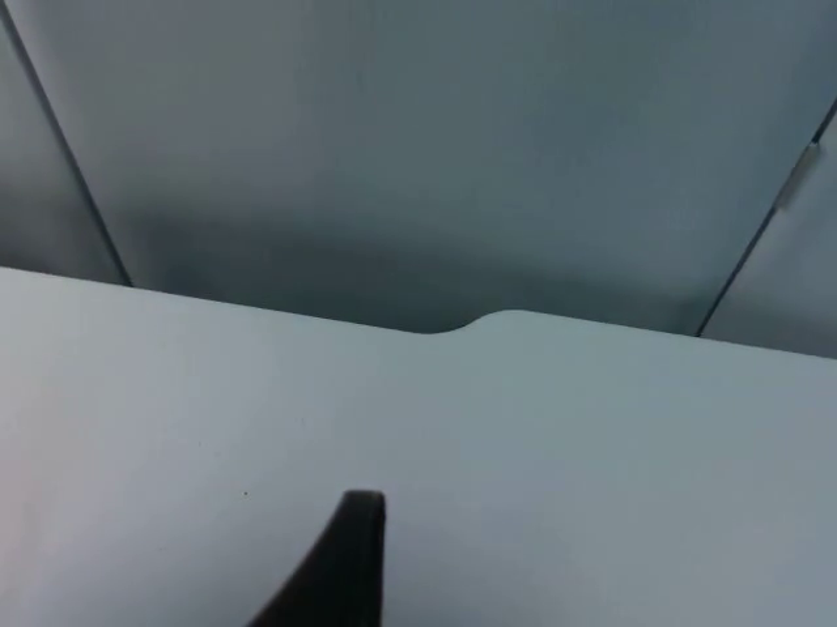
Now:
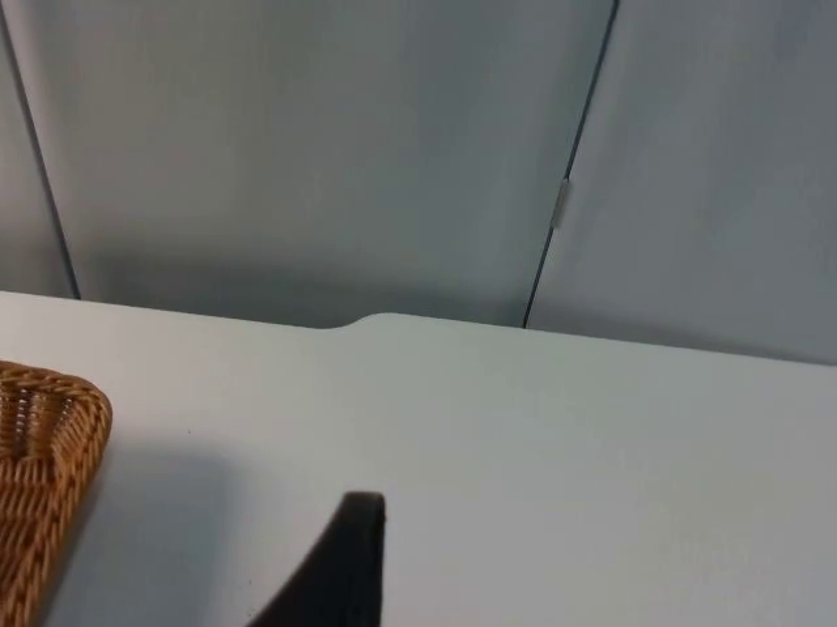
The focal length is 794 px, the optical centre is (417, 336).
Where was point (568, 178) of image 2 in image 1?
[817, 143]
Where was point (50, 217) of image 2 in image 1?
[67, 168]
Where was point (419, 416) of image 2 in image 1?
[557, 482]
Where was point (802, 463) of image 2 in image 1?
out of view
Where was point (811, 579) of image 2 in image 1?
out of view
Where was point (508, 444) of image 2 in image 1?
[686, 535]
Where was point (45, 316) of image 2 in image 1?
[61, 311]
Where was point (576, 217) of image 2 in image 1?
[817, 194]
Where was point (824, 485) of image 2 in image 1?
out of view
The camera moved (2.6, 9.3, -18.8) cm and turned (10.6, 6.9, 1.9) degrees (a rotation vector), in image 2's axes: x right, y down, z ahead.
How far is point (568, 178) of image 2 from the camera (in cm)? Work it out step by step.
Match in image 1: (817, 143)
Lens distortion: small
With the camera's turn undone = (817, 143) rotated by (-10.6, -6.9, -1.9) degrees = (691, 289)
Parallax in x = 691 - 568 = 123 px
Pixels from centre = 691 - 417 = 274 px
Depth = (focal length * move right - pixels from centre * move ahead) / parallax = (794 * 2.6 - 274 * (-18.8)) / 123 = (2064.4 - (-5151.2)) / 123 = 7215.6 / 123 = 58.7 cm
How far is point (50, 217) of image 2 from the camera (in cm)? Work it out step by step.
Match in image 1: (67, 168)
Lens distortion: small
With the camera's turn undone = (67, 168) rotated by (-10.6, -6.9, -1.9) degrees = (-49, 325)
Parallax in y = 325 - 217 = 108 px
Pixels from centre = 325 - 336 = -11 px
Depth = (focal length * move down - pixels from centre * move ahead) / parallax = (794 * 9.3 - (-11) * (-18.8)) / 108 = (7384.2 - 206.8) / 108 = 7177.4 / 108 = 66.5 cm
